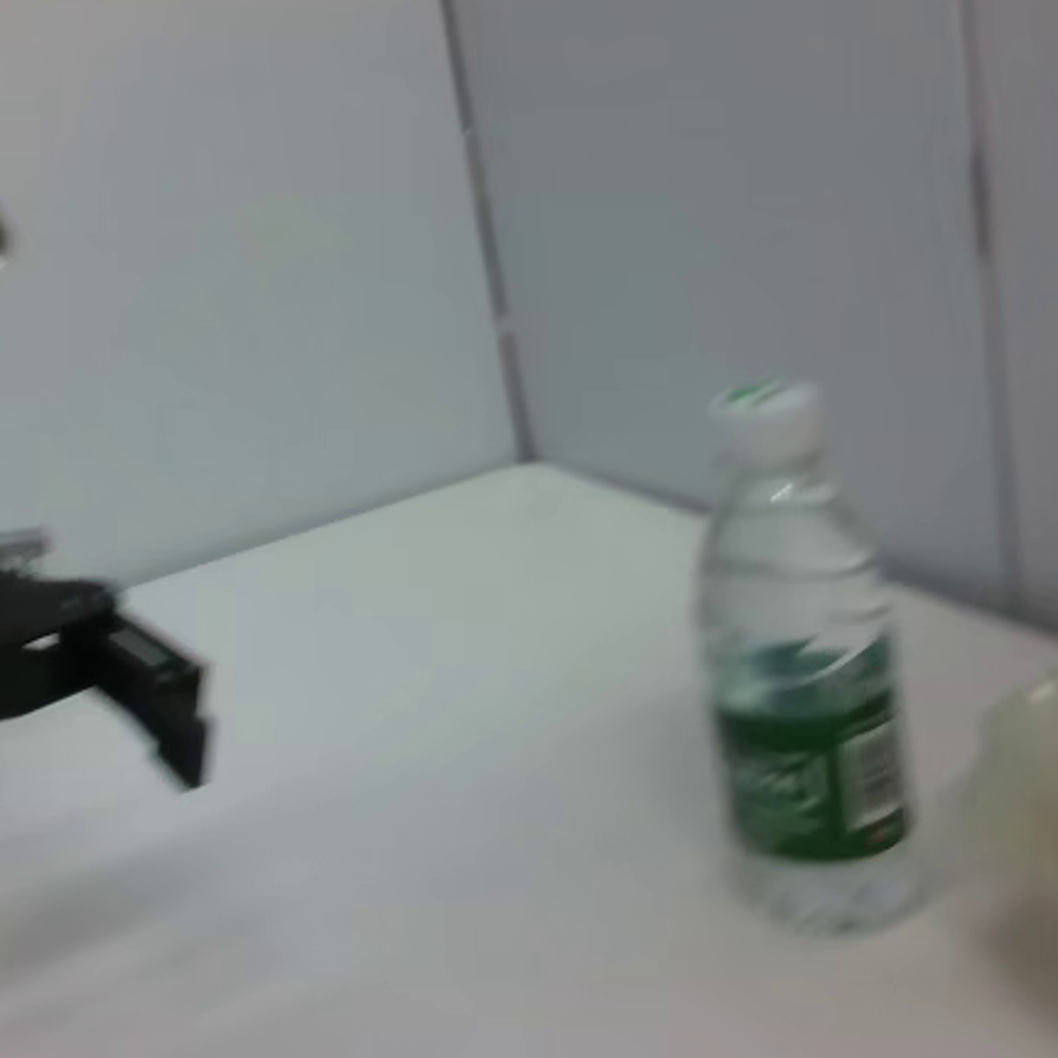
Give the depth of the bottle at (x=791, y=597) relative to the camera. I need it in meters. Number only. 0.449
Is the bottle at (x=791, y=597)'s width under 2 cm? No.
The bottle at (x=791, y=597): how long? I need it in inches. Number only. 7.1
